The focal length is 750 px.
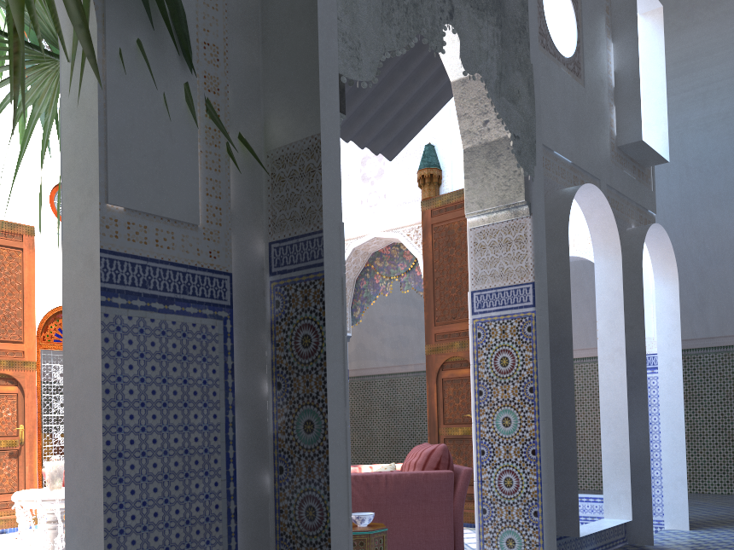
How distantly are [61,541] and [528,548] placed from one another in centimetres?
244

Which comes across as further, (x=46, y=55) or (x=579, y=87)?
(x=579, y=87)

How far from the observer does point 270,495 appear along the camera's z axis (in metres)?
2.01

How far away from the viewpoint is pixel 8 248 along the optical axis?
6.27 m

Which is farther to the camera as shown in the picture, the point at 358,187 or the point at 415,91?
the point at 358,187

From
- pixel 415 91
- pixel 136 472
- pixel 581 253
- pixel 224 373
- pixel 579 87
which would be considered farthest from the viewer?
pixel 581 253

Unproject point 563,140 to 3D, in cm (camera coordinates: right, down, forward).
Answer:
(98, -66, 383)

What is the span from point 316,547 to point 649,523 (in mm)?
2658

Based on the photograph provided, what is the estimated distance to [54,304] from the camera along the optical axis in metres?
6.53

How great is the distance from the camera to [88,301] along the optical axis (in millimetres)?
1575

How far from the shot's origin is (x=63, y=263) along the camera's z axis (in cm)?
165

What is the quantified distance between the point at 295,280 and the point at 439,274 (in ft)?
12.4

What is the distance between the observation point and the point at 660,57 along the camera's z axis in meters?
4.86

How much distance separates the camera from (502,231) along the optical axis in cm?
292

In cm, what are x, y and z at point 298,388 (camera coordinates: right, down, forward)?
(-19, 30, 200)

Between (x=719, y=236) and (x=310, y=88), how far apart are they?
5.71 m

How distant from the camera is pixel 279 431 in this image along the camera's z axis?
6.65ft

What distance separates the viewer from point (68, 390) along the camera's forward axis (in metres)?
1.59

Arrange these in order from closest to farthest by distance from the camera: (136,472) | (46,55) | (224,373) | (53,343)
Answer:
(136,472) < (224,373) < (46,55) < (53,343)

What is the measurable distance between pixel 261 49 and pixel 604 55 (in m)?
2.76

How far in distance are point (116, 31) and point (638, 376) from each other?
10.5 feet

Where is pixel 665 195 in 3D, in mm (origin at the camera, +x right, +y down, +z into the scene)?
(2800, -735, 7151)
